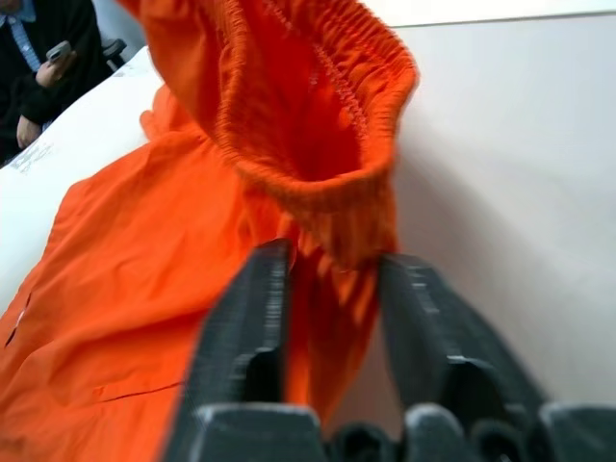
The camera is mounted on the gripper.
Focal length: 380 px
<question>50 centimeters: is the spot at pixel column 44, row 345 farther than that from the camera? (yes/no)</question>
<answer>No</answer>
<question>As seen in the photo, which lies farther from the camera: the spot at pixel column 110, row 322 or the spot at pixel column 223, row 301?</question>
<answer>The spot at pixel column 110, row 322</answer>
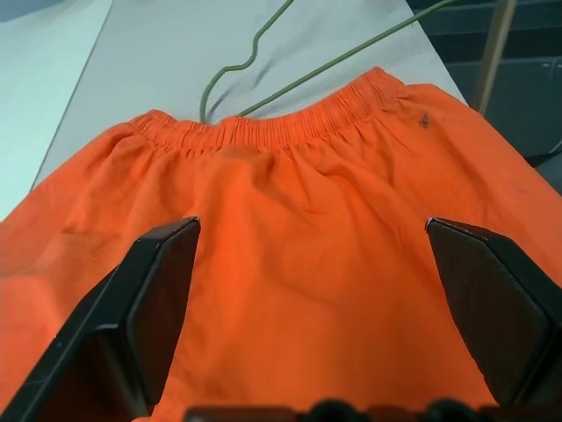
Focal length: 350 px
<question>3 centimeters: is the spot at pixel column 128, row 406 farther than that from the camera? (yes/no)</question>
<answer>Yes</answer>
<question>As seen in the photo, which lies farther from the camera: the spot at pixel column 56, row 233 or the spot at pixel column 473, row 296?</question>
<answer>The spot at pixel column 56, row 233</answer>
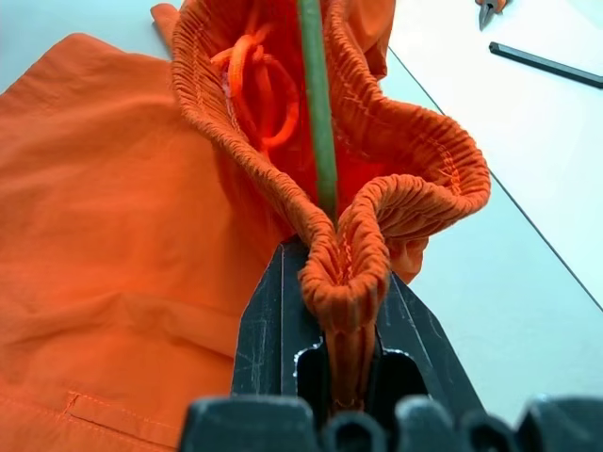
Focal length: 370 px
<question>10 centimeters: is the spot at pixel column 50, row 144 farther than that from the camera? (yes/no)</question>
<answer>Yes</answer>
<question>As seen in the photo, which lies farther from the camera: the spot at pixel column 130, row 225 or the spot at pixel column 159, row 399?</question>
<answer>The spot at pixel column 130, row 225</answer>
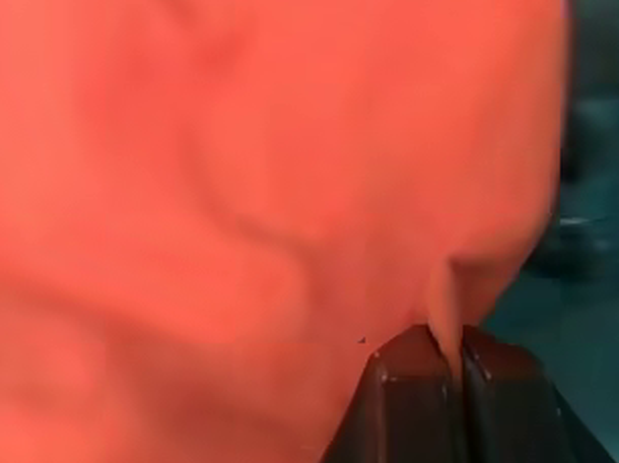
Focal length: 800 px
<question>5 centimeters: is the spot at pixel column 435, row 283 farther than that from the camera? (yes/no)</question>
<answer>Yes</answer>
